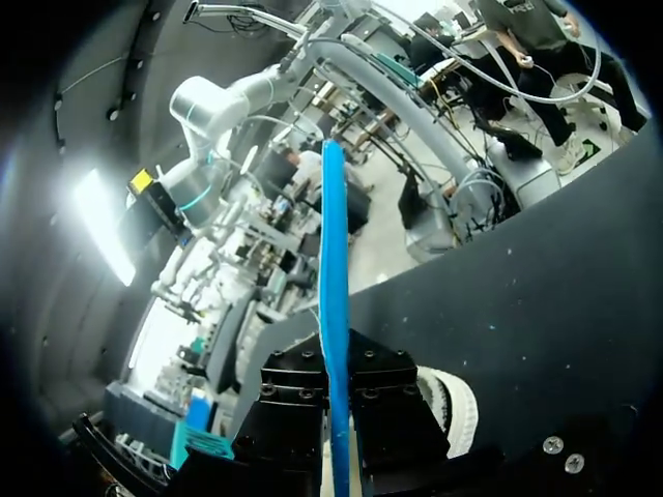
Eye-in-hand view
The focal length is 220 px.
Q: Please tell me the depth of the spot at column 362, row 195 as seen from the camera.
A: 2.32 meters
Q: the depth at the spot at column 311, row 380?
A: 0.07 meters
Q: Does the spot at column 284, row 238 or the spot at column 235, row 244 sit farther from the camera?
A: the spot at column 235, row 244
